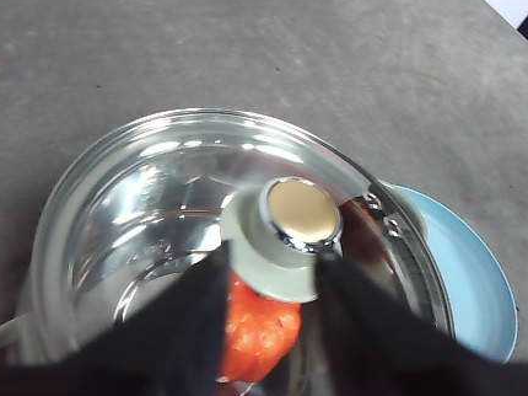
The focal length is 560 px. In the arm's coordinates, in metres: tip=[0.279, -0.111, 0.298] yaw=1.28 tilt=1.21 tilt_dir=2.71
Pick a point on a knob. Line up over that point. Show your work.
Knob: at (289, 225)
Where the gripper would land: below the image
Gap right in the image ~ 0.040 m
Gap up in the image ~ 0.089 m
Image right, in the arm's axes = (cos(yaw), sin(yaw)) = (cos(1.28), sin(1.28)) = (0.287, 0.958)
Image up, in the arm's axes = (-sin(yaw), cos(yaw)) = (-0.958, 0.287)
Move = gap right * image right + gap up * image up = 0.040 * (0.287, 0.958) + 0.089 * (-0.958, 0.287) = (-0.074, 0.064) m
Goal = tip + move = (0.279, -0.111) + (-0.074, 0.064) = (0.205, -0.047) m
Length of the move = sqrt((-0.074)**2 + 0.064**2) = 0.098 m
Already lined up (within 0.02 m)? 0.098 >= 0.02, so no
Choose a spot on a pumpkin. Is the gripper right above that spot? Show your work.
Pumpkin: at (260, 326)
Where the gripper would land: below the image
Gap right in the image ~ 0.050 m
Gap up in the image ~ 0.078 m
Image right, in the arm's axes = (cos(yaw), sin(yaw)) = (cos(1.28), sin(1.28)) = (0.287, 0.958)
Image up, in the arm's axes = (-sin(yaw), cos(yaw)) = (-0.958, 0.287)
Move = gap right * image right + gap up * image up = 0.050 * (0.287, 0.958) + 0.078 * (-0.958, 0.287) = (-0.060, 0.070) m
Goal = tip + move = (0.279, -0.111) + (-0.060, 0.070) = (0.219, -0.041) m
Length of the move = sqrt((-0.060)**2 + 0.070**2) = 0.092 m
Lined up (within 0.02 m)? 0.092 >= 0.02, so no
